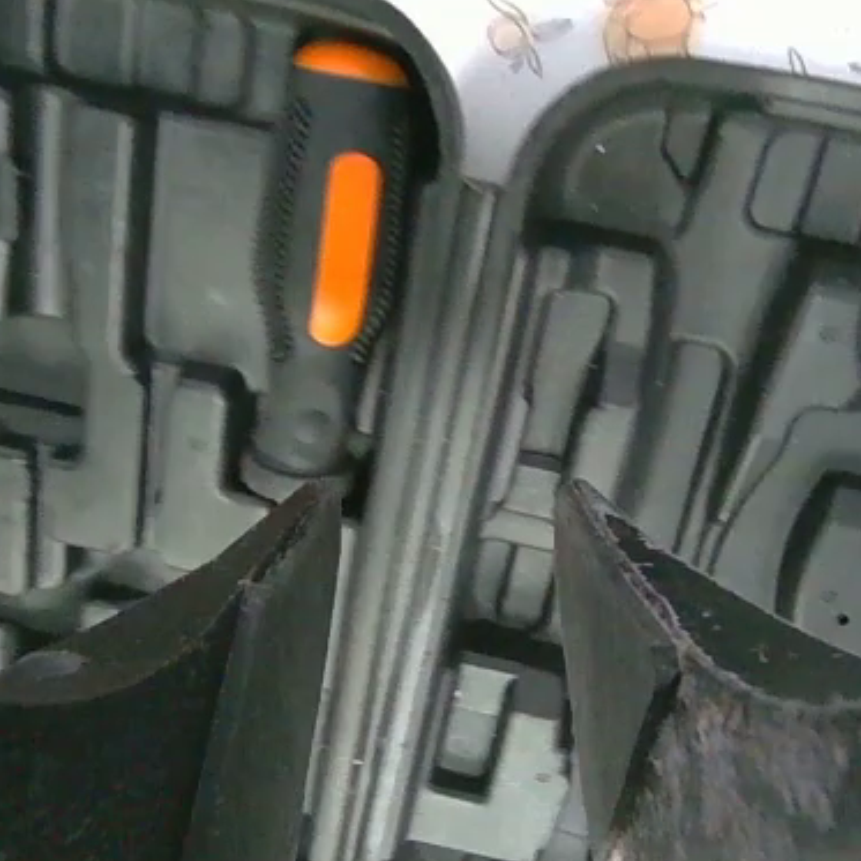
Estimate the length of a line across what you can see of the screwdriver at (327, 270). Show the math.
True size ≈ 2.8 cm
Opposite edges: (258, 260), (395, 280)
Size in the image = sqrt((395 - 258)^2 + (280 - 260)^2) = 138 px
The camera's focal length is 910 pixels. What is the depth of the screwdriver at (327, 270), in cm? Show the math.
Depth = focal length * true size / size in the image = 910 * 2.8 / 138 = 18.5 cm
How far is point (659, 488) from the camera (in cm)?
21.0
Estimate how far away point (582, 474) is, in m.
0.203
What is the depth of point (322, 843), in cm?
24.5
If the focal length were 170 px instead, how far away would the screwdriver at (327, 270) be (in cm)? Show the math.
Depth = focal length * true size / size in the image = 170 * 2.8 / 138 = 3.4 cm
